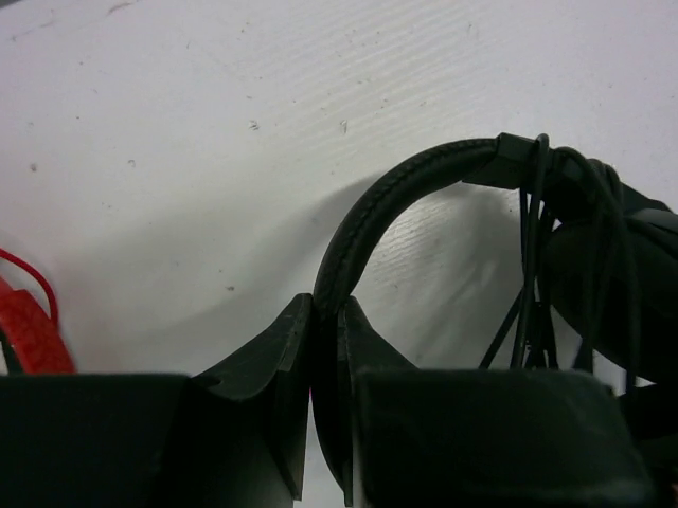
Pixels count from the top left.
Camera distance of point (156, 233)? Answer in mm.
The z-distance from the camera to point (156, 233) is 200 mm.
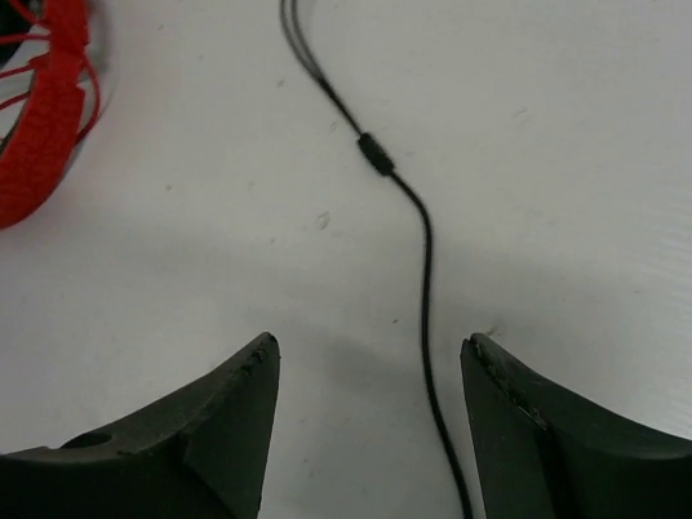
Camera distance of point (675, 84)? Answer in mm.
The z-distance from the camera to point (675, 84) is 179 mm.
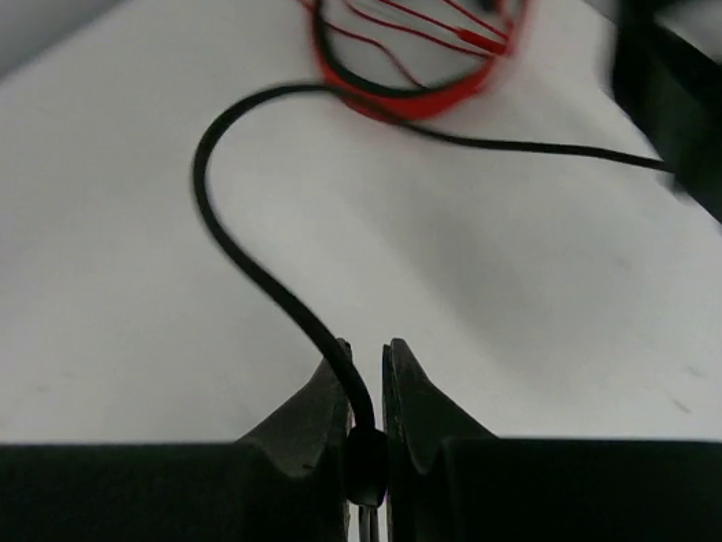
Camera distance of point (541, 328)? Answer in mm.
The z-distance from the camera to point (541, 328) is 386 mm.
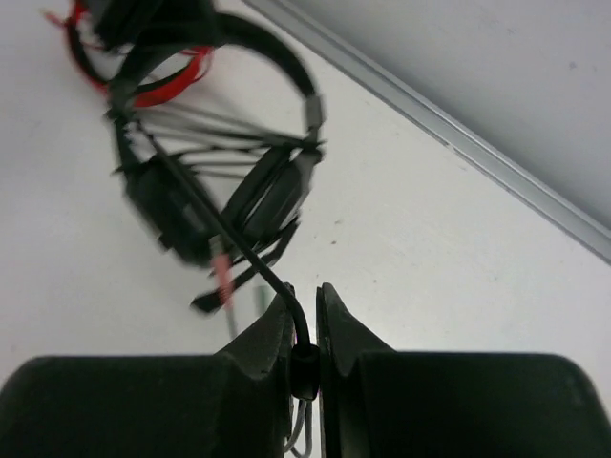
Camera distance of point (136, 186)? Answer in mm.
The z-distance from the camera to point (136, 186) is 256 mm.
